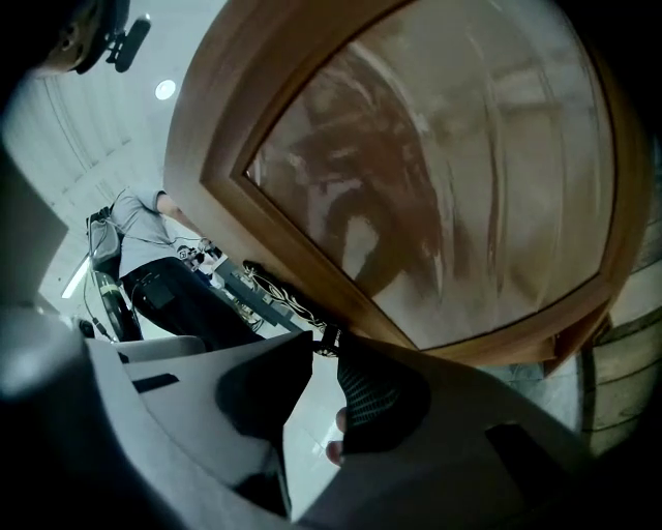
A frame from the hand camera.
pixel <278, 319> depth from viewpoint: 103 cm
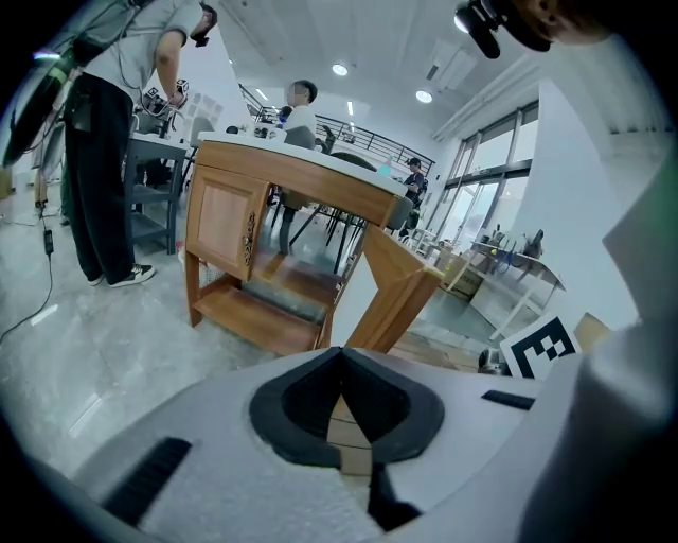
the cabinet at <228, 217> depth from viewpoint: 38 cm
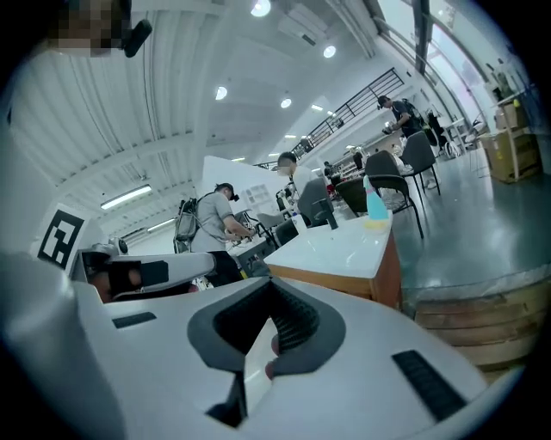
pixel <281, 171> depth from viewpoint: 140 cm
